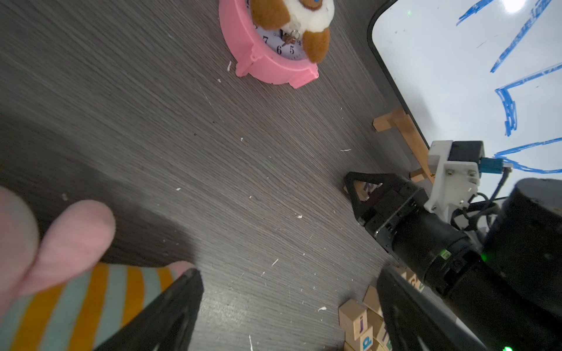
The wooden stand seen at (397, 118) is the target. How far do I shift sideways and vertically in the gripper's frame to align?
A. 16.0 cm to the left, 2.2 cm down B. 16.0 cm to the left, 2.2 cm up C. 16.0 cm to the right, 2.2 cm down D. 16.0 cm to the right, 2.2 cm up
D. 16.0 cm to the right, 2.2 cm up
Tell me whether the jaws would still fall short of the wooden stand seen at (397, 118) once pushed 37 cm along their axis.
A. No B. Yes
A. No
